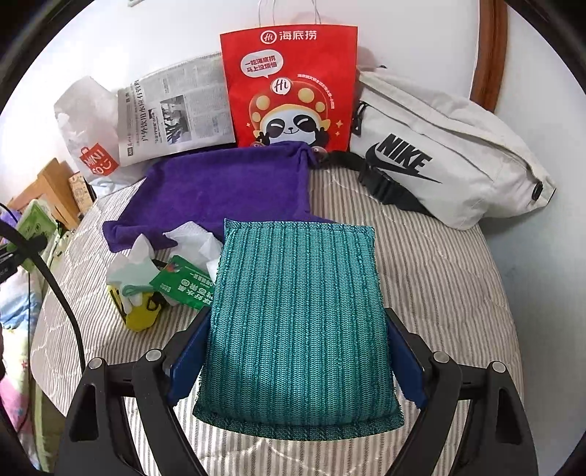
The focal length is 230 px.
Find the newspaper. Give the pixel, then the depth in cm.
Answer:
(172,114), 35.0 cm

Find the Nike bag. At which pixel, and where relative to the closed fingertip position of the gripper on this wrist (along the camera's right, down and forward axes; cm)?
[440,147], offset (21.0, -18.8, 13.1)

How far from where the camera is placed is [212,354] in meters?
0.089

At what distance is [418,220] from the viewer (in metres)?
0.326

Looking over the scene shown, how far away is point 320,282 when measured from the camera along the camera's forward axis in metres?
0.108

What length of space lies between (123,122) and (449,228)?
0.679 metres

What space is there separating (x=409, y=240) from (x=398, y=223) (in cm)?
3.8

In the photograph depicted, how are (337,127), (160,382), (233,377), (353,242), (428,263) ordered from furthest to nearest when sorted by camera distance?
(337,127), (428,263), (353,242), (233,377), (160,382)

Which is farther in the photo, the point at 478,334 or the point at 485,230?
the point at 485,230

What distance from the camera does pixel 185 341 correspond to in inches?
3.11

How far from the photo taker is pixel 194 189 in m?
0.386

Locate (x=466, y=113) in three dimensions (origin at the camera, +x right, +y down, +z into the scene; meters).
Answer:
(0.255, -0.205, 0.222)

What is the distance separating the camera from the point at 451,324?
222 mm

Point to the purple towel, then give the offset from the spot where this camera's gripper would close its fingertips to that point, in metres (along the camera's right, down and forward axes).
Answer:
(227,190), offset (-0.125, -0.139, 0.247)

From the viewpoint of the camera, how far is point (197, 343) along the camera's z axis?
0.277 feet

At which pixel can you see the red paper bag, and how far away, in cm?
[293, 84], 31.4 cm

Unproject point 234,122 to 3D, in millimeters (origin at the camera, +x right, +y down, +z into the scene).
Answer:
(-124, -248, 379)

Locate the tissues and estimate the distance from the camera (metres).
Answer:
(194, 238), 0.273 metres

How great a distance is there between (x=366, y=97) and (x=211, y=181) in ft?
1.063

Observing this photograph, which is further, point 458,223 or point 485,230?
point 485,230

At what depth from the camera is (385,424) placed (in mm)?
72

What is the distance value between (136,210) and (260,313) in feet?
1.287
